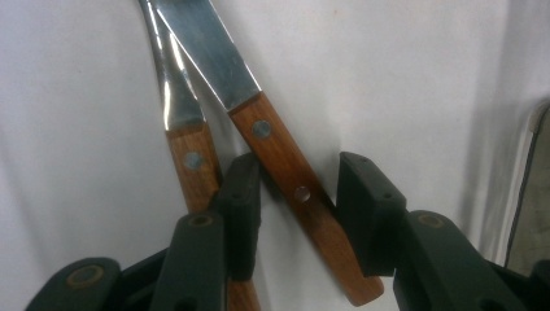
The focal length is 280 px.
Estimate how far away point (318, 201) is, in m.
0.088
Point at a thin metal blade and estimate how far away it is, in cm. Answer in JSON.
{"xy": [190, 17], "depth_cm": 7.5}
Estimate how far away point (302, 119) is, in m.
0.104
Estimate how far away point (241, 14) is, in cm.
9.2
